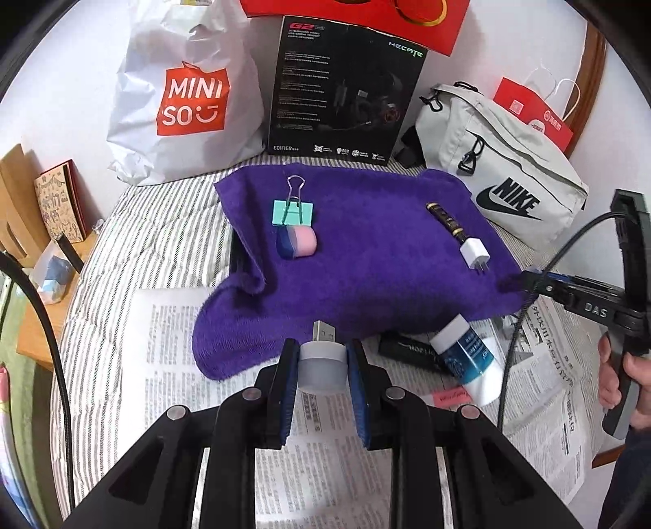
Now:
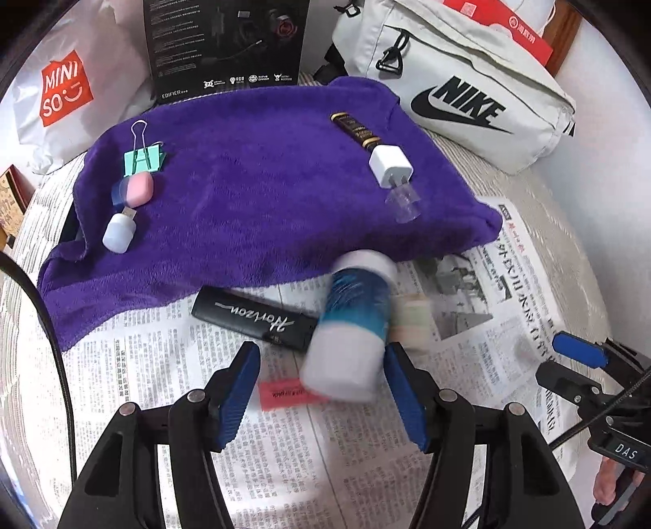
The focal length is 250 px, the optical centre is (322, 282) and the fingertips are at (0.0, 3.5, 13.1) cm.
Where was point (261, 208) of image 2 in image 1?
[404, 273]
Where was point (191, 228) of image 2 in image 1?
[360, 283]
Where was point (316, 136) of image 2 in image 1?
[421, 220]
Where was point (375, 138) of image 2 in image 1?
[460, 229]
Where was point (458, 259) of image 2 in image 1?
[513, 318]
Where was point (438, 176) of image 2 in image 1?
[501, 262]
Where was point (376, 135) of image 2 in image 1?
[461, 226]
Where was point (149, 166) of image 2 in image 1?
[300, 220]
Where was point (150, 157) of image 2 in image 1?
[303, 212]
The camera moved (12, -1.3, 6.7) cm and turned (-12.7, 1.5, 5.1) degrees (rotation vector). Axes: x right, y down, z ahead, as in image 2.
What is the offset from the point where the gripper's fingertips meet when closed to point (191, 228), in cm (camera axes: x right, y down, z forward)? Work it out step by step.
Same point in image 1: (360, 283)
Lens distortion: too large to triangulate
Depth by eye ≈ 15.9 cm
Right of the camera ≈ -9.4 cm
Down from the camera ≈ -3.9 cm
From the fingertips = (right, down, depth) - fingertips = (-9.4, -3.9, 15.9) - (0.0, 3.5, 13.1) = (-9.4, -7.4, 2.8) cm
Would closing now pinch that exact spot? no
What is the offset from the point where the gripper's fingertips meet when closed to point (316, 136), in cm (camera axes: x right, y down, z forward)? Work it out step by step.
Same point in image 1: (421, 220)
Lens distortion: too large to triangulate
Depth by eye ≈ 22.0 cm
Right of the camera ≈ -0.6 cm
Down from the camera ≈ -14.7 cm
From the fingertips = (right, down, depth) - fingertips = (-0.6, -14.7, 22.0) - (0.0, 3.5, 13.1) = (-0.6, -18.2, 8.9) cm
Would closing now pinch that exact spot? no
